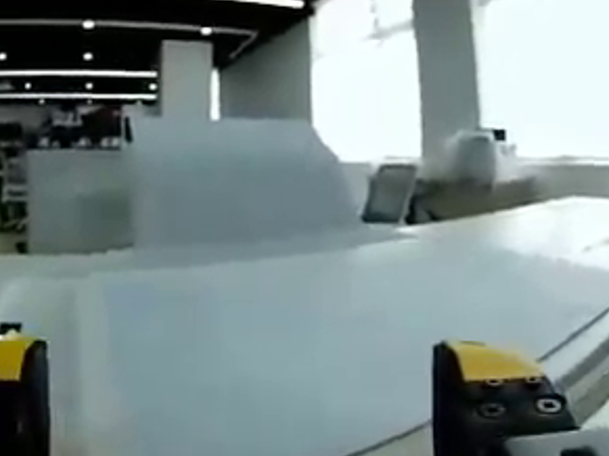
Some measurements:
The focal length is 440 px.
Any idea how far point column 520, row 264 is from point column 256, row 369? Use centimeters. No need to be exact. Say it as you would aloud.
Twenty-three centimetres
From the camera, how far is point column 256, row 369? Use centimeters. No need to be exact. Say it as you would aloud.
Seventeen centimetres
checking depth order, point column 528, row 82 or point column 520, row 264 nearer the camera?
Point column 520, row 264
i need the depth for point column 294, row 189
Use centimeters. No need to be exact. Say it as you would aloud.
Forty-four centimetres
